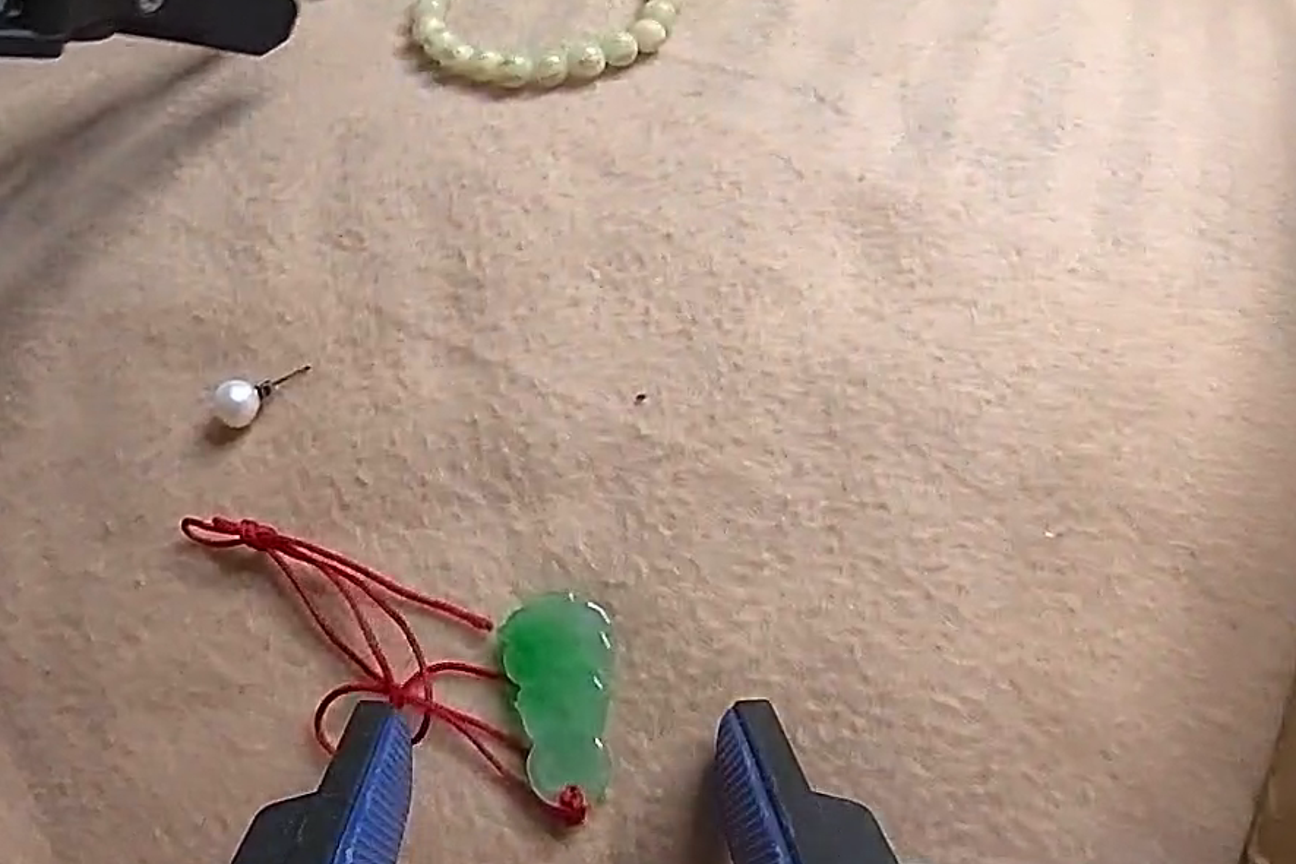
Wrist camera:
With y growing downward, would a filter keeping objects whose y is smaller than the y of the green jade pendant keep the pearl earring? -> yes
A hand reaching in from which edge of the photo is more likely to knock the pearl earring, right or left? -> left
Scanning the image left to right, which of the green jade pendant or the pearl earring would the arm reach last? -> the green jade pendant
